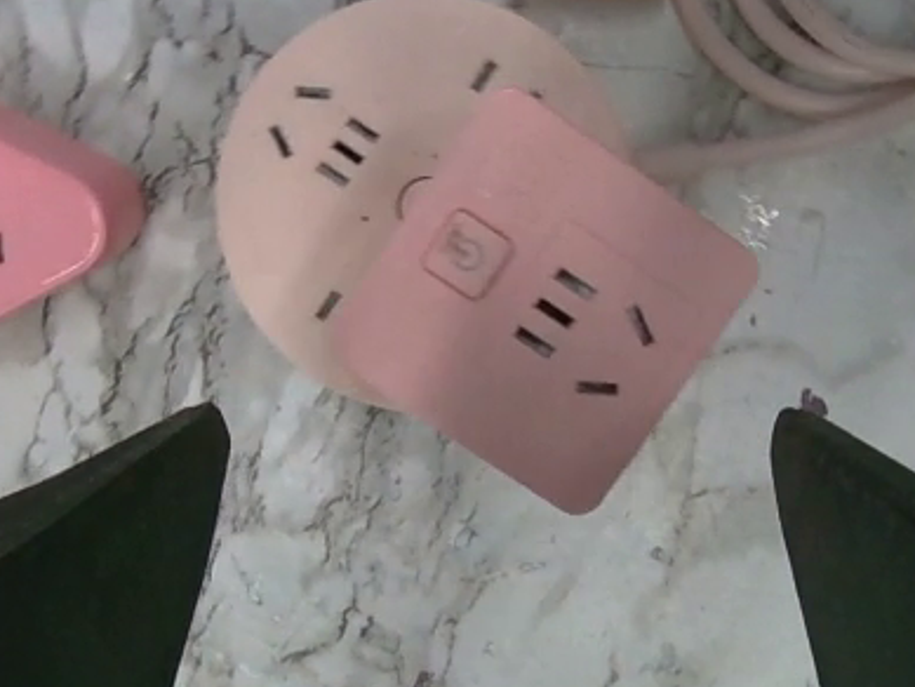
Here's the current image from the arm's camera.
Would the pink cube adapter at pixel 544,299 make it through a 4.1 in-wide passage? True or false?
Answer: True
Which of the pink cube adapter at pixel 544,299 or the socket at pixel 339,132 is the shorter distance from the camera? Answer in a sentence.
Answer: Of the pink cube adapter at pixel 544,299 and the socket at pixel 339,132, the one in front from the camera's view is the pink cube adapter.
